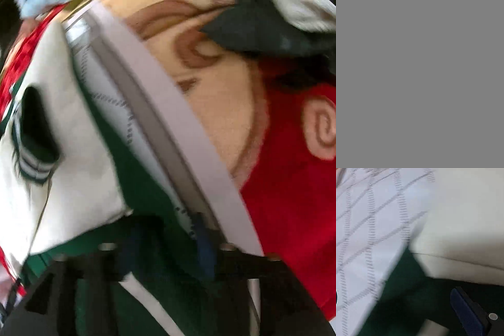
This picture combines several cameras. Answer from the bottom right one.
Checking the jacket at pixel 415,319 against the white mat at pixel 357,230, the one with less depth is the jacket.
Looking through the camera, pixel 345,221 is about 8.7 inches away.
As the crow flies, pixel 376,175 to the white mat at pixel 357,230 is 4.9 inches.
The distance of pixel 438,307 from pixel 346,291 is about 5.2 inches.
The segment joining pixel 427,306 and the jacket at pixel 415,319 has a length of 0.8 inches.
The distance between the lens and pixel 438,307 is 5.6 inches.
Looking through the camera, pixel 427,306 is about 5.7 inches away.
